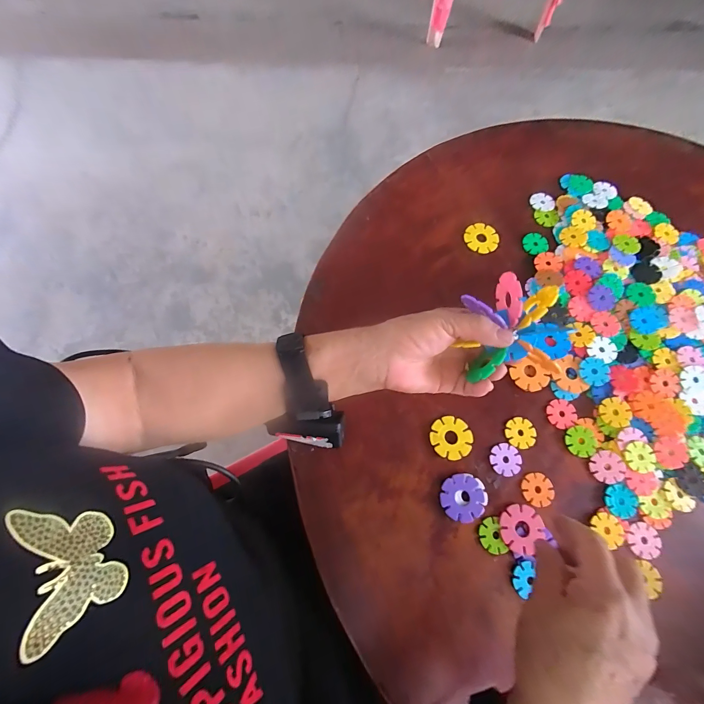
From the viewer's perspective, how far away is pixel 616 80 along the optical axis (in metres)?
1.181

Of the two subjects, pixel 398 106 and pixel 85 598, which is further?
pixel 398 106

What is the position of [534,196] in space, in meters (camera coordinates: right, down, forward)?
(0.245, -0.209, 0.450)

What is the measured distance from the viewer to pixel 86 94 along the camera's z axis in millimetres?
1160

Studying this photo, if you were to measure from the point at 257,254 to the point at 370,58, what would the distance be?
3.248 feet

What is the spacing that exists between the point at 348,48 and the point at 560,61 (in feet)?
2.626

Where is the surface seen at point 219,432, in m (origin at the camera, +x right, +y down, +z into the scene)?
(-0.112, 0.068, 0.282)

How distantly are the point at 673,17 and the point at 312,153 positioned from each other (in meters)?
1.492

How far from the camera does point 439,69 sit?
1245mm

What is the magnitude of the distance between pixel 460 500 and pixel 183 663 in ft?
0.816

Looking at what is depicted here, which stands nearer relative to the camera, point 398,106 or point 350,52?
point 398,106

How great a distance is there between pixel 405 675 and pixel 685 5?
226.8 centimetres

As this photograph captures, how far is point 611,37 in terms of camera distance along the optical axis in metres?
1.262

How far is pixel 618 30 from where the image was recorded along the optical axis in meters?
1.278

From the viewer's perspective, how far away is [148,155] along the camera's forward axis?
1.087m

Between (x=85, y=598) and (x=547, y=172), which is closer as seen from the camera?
(x=85, y=598)

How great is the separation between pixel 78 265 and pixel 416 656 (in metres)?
1.200

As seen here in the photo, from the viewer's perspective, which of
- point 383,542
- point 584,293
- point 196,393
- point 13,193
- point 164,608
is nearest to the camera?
point 164,608

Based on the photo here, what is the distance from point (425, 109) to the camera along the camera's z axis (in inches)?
47.13

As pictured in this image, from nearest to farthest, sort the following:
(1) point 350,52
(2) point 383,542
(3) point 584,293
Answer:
(2) point 383,542, (3) point 584,293, (1) point 350,52

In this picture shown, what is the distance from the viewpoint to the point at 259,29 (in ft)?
4.328

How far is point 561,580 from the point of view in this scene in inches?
8.85

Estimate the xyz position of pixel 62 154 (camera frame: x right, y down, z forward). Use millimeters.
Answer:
(-941, -644, 1092)
